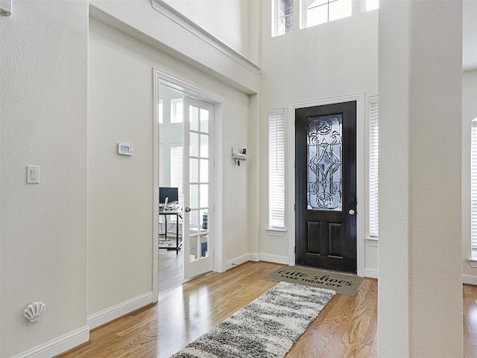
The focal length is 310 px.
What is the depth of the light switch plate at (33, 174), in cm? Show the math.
Endpoints: (32, 165), (32, 184)
Actual size ≈ 12.2 cm
Size in the image = 184 − 165 = 19 px
Distance from the camera = focal length × actual size ÷ size in the image = 310 × 12.2 ÷ 19 = 199.1 cm
